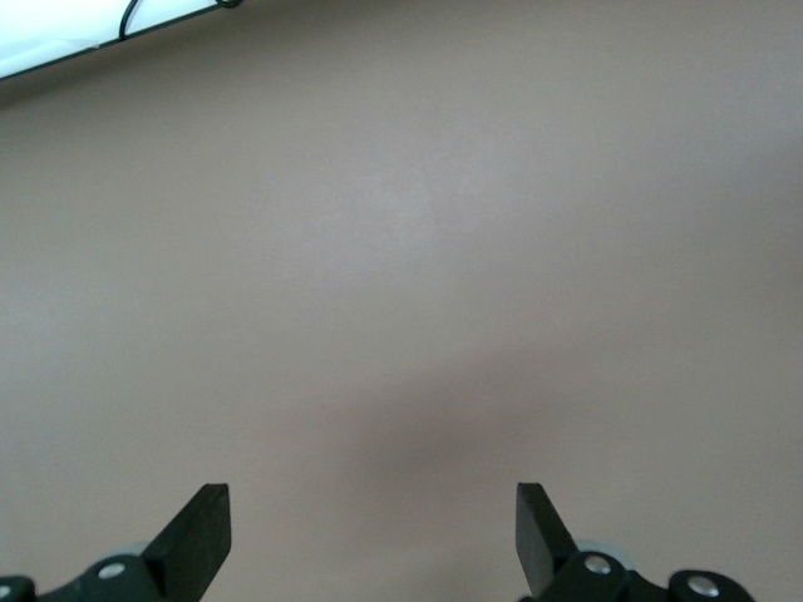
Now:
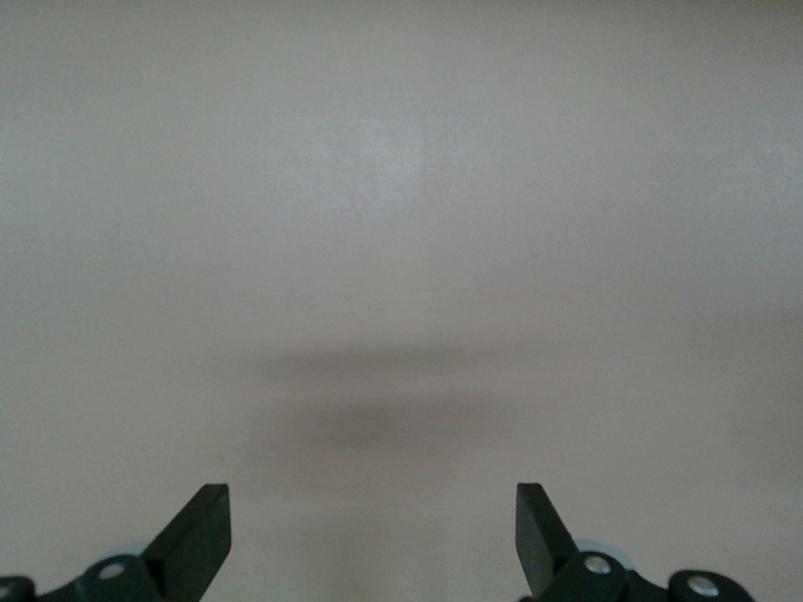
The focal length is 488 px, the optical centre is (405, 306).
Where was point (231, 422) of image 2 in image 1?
[313, 491]
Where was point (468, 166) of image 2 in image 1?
[475, 191]
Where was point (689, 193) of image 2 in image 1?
[706, 155]
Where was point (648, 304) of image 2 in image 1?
[696, 276]
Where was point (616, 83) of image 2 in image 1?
[598, 72]
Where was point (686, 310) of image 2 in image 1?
[740, 271]
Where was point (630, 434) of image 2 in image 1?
[719, 414]
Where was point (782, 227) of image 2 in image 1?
out of view
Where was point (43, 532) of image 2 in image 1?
out of view
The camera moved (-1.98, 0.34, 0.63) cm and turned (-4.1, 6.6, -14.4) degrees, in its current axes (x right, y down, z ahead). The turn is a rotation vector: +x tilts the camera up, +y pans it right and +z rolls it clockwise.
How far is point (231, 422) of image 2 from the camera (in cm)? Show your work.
Same point in image 1: (313, 491)
Lens distortion: small
With the camera's turn undone = (313, 491) rotated by (4.1, -6.6, 14.4) degrees = (217, 422)
Shift in x = 217 - 231 = -14 px
Pixels from centre = 217 - 405 = -188 px
Depth = (focal length * move right - pixels from centre * move ahead) / shift = (488 * (-1.98) - (-188) * 0.63) / (-14) = (-966.24 - (-118.44)) / (-14) = -847.8 / (-14) = 60.6 cm
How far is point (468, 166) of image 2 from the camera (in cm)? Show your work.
Same point in image 1: (475, 191)
Lens distortion: small
With the camera's turn undone = (475, 191) rotated by (4.1, -6.6, 14.4) degrees = (450, 170)
Shift in x = 450 - 468 = -18 px
Pixels from centre = 450 - 405 = 45 px
Depth = (focal length * move right - pixels from centre * move ahead) / shift = (488 * (-1.98) - 45 * 0.63) / (-18) = (-966.24 - 28.35) / (-18) = -994.59 / (-18) = 55.3 cm
